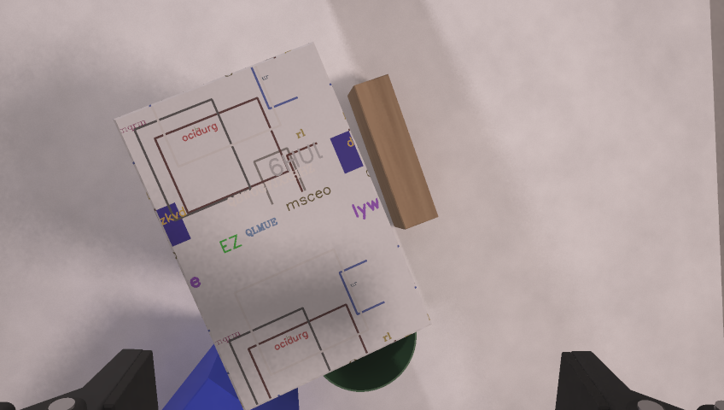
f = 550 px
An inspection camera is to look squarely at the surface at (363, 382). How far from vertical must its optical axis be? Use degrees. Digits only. 89
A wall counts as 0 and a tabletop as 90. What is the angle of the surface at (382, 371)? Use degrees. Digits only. 2
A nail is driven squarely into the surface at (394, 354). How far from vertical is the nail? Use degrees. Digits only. 88
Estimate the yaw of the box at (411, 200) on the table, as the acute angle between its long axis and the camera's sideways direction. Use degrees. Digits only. 70
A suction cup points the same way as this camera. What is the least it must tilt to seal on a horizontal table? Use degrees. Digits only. 8
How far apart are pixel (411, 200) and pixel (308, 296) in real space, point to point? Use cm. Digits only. 22.9
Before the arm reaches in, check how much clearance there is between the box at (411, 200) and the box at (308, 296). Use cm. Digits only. 4.2
